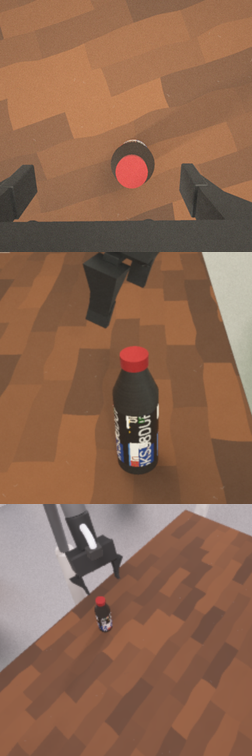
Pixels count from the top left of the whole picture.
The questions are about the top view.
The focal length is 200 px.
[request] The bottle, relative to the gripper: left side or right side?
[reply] That's right.
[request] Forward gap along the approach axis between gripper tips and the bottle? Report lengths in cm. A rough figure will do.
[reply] 6 cm.
